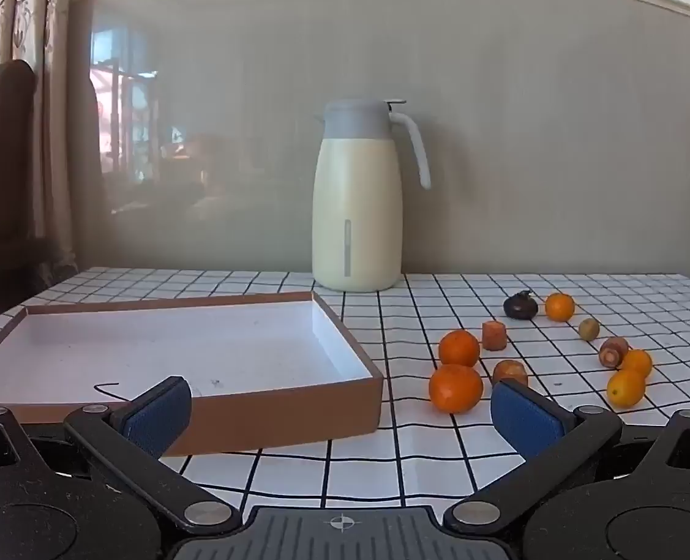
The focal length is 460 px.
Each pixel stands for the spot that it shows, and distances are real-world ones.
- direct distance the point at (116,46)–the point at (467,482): 885mm
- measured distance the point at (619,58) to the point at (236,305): 798mm
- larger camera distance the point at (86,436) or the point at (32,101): The point at (32,101)
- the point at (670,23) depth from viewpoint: 644mm
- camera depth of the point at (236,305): 488mm
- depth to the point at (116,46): 710mm
